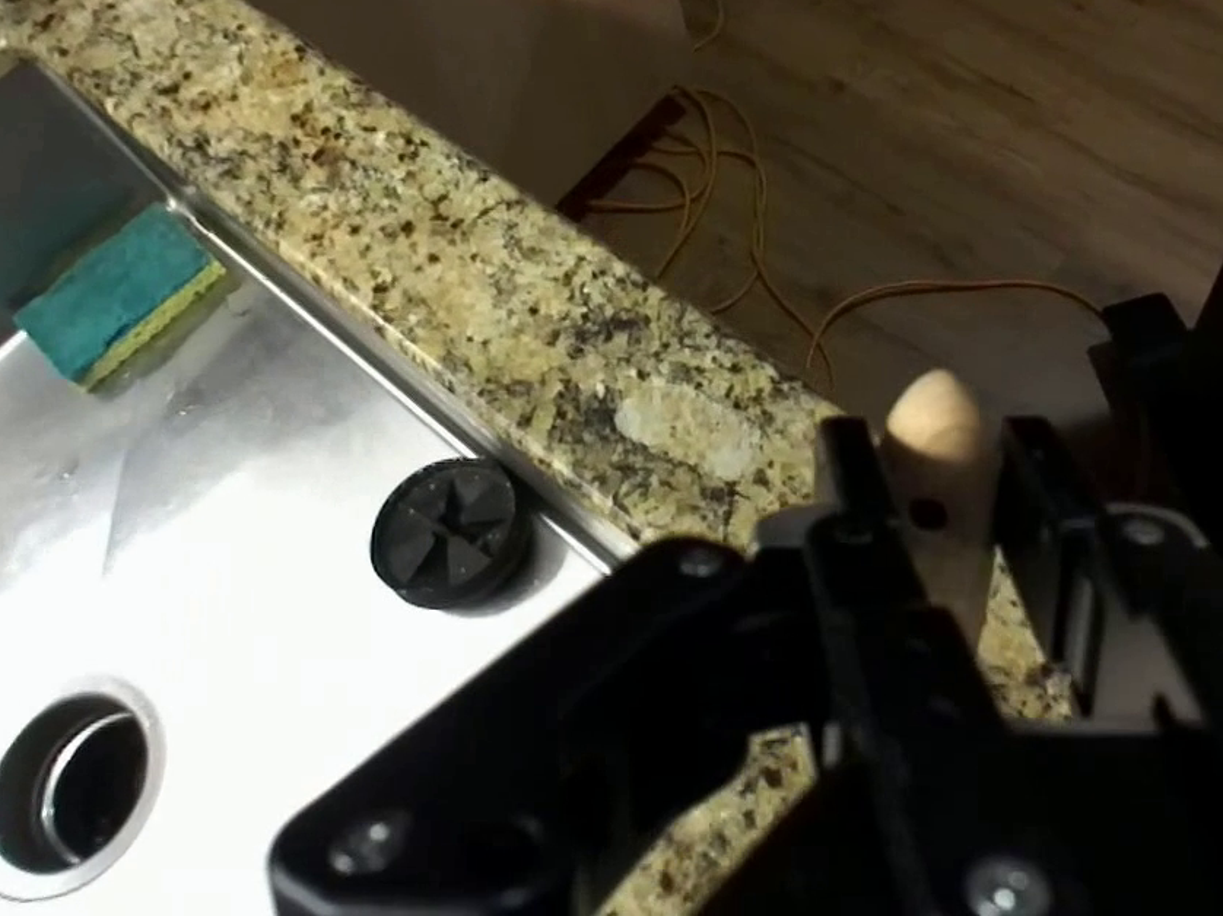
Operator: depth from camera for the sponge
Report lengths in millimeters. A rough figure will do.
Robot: 678
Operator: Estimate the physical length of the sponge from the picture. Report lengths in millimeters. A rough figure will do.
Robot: 111
